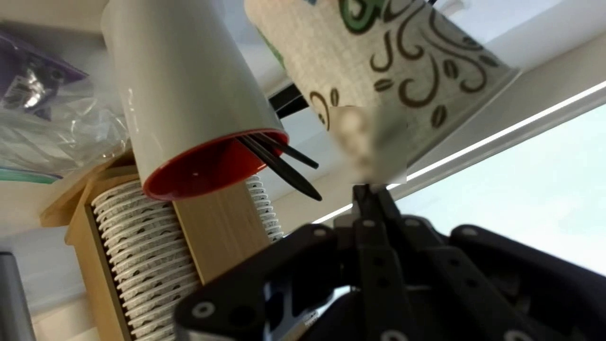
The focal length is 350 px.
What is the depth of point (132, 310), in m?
0.33
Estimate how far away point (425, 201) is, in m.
1.04
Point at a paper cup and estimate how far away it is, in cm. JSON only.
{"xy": [112, 192], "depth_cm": 34.8}
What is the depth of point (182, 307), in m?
0.09
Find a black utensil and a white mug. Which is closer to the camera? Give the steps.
Black utensil: pixel (276, 164), depth ~ 23.4 cm
White mug: pixel (196, 104), depth ~ 17.1 cm
Depths: 17.1 < 23.4
Closer: white mug
